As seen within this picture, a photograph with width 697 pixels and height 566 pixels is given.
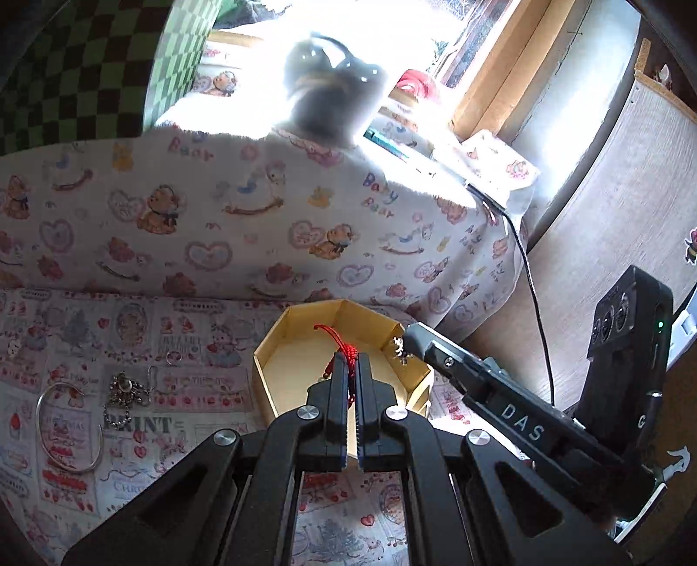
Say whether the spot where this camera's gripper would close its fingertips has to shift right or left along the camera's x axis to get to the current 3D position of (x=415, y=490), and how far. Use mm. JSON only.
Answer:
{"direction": "right", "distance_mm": 16}

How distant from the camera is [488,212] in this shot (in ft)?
0.768

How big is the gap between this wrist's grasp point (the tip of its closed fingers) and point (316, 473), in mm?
92

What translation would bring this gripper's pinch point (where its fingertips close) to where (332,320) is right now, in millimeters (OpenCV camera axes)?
(-12, -9, 99)

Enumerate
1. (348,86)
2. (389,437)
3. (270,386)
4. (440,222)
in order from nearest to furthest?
(389,437)
(348,86)
(270,386)
(440,222)

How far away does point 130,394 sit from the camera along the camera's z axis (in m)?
0.124

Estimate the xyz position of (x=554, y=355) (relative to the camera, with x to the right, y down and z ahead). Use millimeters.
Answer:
(260, 81, 253)

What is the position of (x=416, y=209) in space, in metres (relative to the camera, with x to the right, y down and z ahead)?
(0.053, -0.062, 0.194)

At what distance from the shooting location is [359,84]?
127 millimetres

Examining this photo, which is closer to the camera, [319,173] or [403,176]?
[319,173]

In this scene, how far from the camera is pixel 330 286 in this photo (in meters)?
0.250

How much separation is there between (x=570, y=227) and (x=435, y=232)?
0.202 meters

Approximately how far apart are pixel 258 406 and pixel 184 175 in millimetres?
157

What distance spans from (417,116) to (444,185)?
11.7 centimetres

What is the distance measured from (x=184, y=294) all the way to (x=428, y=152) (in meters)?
0.286

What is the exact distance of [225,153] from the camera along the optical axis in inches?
4.90

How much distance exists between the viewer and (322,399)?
0.294 ft

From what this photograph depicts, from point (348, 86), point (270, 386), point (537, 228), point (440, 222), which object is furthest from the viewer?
point (537, 228)

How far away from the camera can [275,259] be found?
0.657ft

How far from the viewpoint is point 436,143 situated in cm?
27.9

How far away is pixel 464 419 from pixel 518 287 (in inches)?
7.34

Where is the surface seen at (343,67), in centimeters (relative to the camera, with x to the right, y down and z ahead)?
(-0.2, -12.9, 11.5)

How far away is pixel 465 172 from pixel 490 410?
0.253 metres

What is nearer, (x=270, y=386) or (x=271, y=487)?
(x=271, y=487)

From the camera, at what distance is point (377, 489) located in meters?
0.153

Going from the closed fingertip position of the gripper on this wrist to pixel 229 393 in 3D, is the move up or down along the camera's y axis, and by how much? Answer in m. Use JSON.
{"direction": "down", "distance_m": 0.037}

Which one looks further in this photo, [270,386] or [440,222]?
[440,222]
